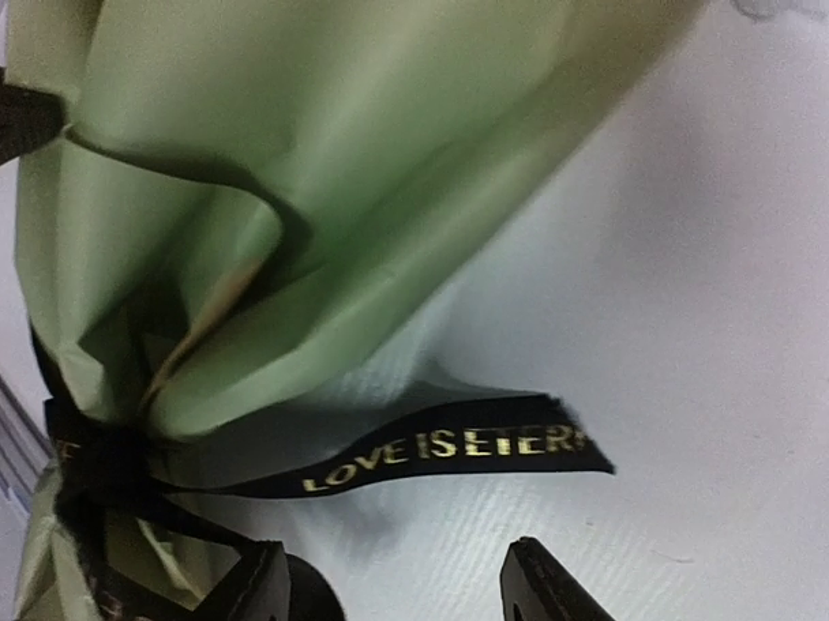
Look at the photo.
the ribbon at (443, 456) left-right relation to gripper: right
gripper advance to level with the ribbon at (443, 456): 4.4 cm
